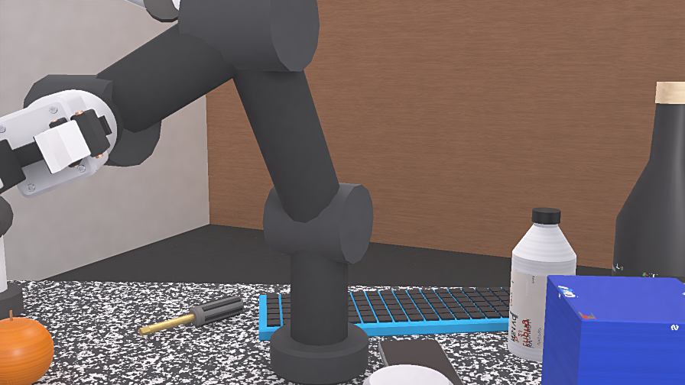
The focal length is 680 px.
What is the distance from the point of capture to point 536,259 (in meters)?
0.725

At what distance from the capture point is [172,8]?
0.928 m

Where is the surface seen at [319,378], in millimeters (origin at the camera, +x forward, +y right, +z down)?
(675, -22, 183)

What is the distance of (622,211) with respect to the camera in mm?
572

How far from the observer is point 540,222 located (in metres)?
0.735

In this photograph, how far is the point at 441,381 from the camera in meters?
0.389

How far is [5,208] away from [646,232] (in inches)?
28.98

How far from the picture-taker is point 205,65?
21.68 inches

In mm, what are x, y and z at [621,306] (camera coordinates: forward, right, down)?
(319, 130, 53)

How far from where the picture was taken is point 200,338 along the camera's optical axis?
80.0 centimetres

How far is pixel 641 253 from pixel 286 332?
362mm

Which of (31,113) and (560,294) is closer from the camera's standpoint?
(560,294)

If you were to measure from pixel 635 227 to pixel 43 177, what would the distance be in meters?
0.444

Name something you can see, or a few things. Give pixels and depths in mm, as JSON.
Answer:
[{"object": "screwdriver", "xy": [202, 314], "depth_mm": 830}, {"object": "bottle", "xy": [530, 281], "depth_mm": 731}]

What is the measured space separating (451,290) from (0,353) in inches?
21.61

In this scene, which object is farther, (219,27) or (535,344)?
(535,344)

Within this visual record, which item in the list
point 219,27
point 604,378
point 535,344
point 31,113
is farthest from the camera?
point 535,344

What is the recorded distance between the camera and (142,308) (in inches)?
35.55
